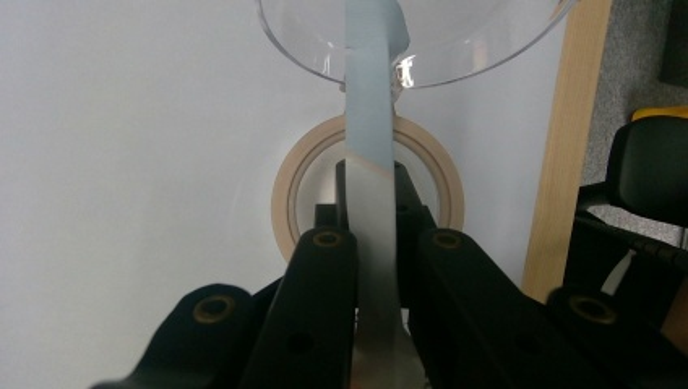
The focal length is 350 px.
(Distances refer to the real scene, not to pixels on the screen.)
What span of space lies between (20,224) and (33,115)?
0.07m

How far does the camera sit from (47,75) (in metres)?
0.22

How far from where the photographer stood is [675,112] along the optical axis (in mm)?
990

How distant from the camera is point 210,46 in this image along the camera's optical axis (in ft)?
0.74

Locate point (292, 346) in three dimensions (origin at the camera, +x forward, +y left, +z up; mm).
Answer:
(53, 7, -23)

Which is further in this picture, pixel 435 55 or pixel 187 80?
pixel 187 80

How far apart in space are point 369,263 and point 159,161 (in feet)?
0.62

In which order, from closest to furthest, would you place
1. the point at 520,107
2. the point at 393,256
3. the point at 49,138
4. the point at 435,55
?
the point at 393,256 → the point at 435,55 → the point at 49,138 → the point at 520,107

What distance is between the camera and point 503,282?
64 mm

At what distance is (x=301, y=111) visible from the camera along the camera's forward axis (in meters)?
0.23

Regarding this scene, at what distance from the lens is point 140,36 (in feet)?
0.73

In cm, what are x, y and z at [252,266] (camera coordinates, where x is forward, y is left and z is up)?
(22.8, 5.8, -4.7)

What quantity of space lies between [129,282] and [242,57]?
0.530 ft

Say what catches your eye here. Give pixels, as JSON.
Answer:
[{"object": "clear plastic bowl", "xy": [487, 49]}]

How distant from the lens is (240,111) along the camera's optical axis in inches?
8.99

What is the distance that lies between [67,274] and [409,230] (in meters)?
0.23

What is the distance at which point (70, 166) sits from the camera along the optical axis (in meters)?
0.22

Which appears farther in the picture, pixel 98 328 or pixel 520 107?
pixel 520 107
